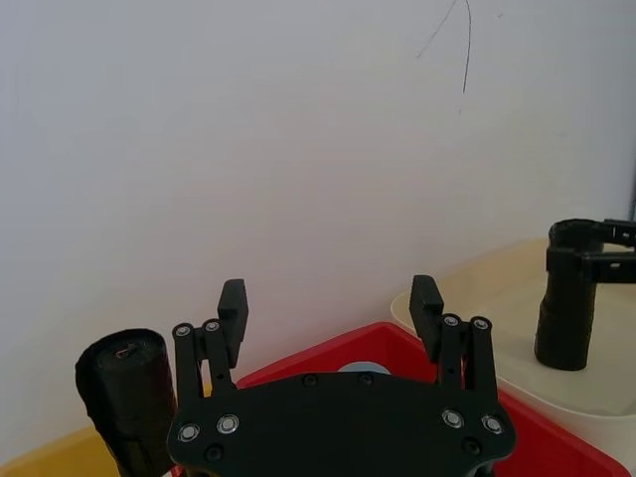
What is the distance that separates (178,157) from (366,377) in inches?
10.08

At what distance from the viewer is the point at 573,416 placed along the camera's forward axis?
282 millimetres

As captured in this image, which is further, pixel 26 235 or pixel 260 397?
pixel 26 235

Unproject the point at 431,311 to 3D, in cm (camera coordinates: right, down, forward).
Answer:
(4.8, 3.0, 16.2)

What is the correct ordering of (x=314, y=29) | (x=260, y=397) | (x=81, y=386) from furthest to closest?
(x=314, y=29) > (x=81, y=386) > (x=260, y=397)

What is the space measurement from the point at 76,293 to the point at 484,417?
303mm

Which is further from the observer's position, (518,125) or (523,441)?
(518,125)

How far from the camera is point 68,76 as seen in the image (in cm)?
26.5

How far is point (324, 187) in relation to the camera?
395 mm

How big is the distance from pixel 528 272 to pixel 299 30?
486 millimetres

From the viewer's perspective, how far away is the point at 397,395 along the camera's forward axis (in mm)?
117

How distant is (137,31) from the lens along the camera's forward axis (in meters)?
0.278

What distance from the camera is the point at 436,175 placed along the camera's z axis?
1.541ft

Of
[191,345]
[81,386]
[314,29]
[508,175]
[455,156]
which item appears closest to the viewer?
[191,345]

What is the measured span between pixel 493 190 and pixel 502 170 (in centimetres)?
2.9

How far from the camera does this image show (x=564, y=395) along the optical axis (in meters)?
0.391

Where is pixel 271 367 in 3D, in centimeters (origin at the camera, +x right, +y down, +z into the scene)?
(-4.3, 12.2, 37.5)

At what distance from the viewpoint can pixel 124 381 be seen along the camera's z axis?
0.230m

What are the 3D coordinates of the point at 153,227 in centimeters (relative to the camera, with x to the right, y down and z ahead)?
(-13.4, -1.0, 32.0)

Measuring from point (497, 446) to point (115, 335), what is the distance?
0.811 feet

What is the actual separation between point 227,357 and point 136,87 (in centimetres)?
23.3

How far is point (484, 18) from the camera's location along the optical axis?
0.439 meters

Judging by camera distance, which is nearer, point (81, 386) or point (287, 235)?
point (81, 386)
